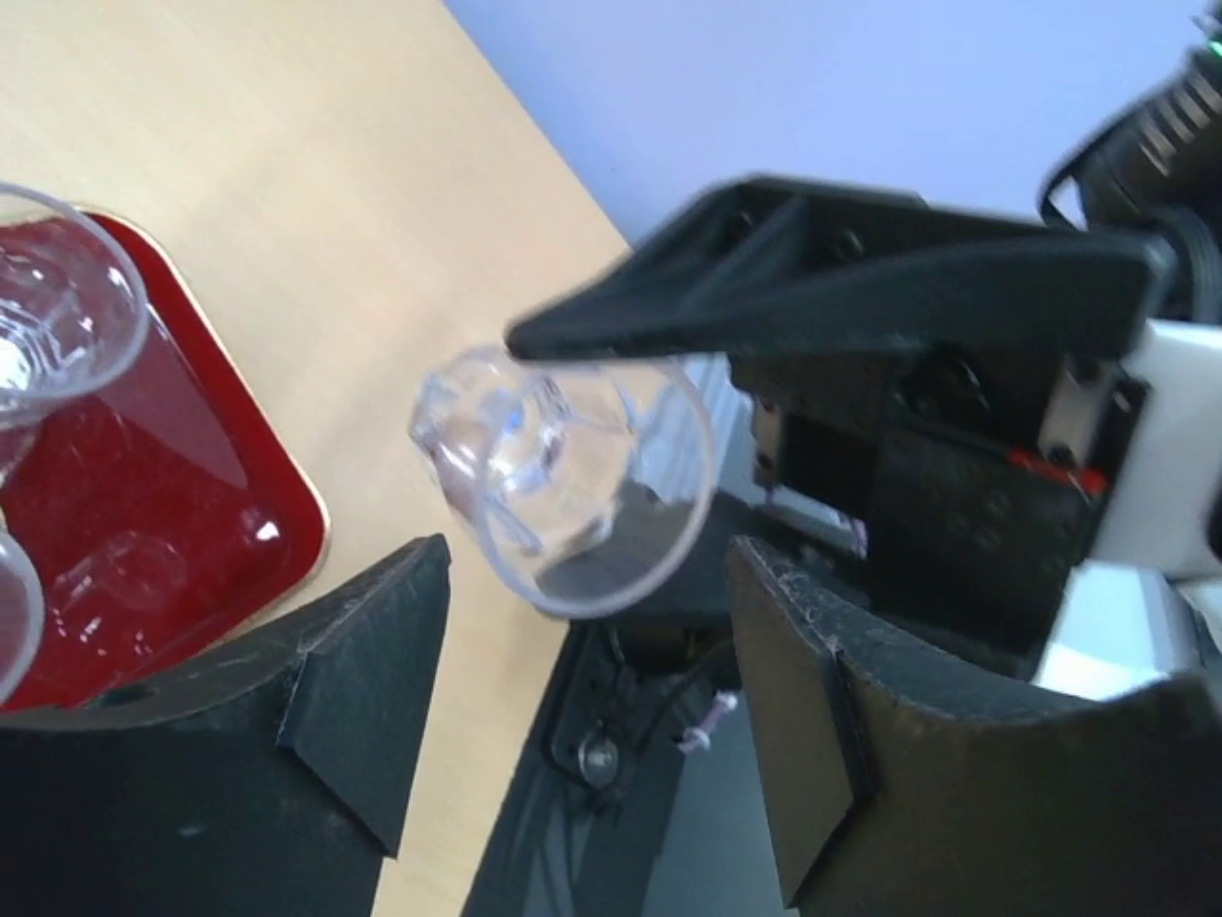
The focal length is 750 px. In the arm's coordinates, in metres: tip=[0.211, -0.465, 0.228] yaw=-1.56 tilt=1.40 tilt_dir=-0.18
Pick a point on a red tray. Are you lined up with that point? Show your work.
Red tray: at (163, 514)
Where the gripper would land if it went straight down: (189, 672)
Error right in the image: about -0.022 m
Error up in the image: about 0.056 m
Image right, in the arm's axes = (cos(yaw), sin(yaw)) = (cos(-1.56), sin(-1.56)) = (0.011, -1.000)
Image up, in the arm's axes = (-sin(yaw), cos(yaw)) = (1.000, 0.011)
Move = error right * image right + error up * image up = -0.022 * (0.011, -1.000) + 0.056 * (1.000, 0.011) = (0.056, 0.023) m
Target = tip + move = (0.211, -0.465) + (0.056, 0.023) = (0.267, -0.442) m
Length of the move = sqrt(0.056^2 + 0.023^2) = 0.061 m
Lined up (within 0.02 m)? 0.061 >= 0.02, so no
